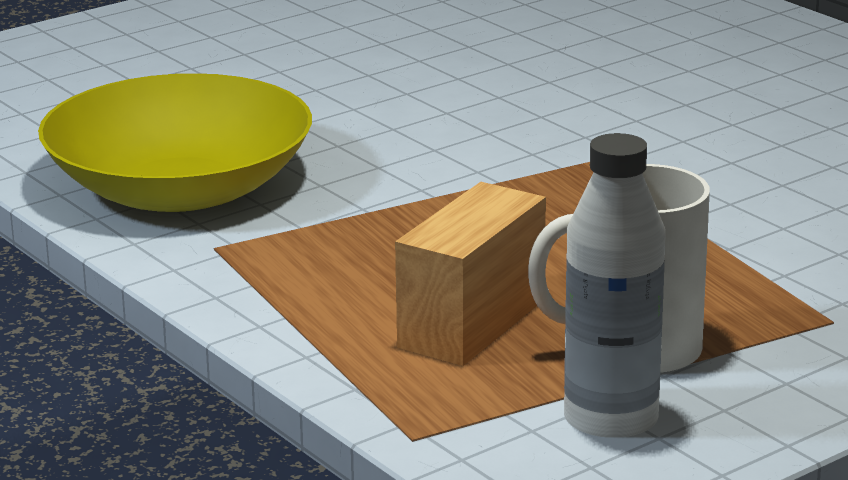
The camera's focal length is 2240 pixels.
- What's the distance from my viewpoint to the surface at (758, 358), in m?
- Roughly 1.31m.
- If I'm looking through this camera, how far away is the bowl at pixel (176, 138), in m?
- About 1.59m from the camera.
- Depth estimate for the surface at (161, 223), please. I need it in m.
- The surface at (161, 223) sits about 1.49m away.
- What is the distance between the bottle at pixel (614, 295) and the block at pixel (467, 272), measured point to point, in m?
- They're about 0.12m apart.
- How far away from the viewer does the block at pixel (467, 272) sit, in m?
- Roughly 1.28m from the viewpoint.
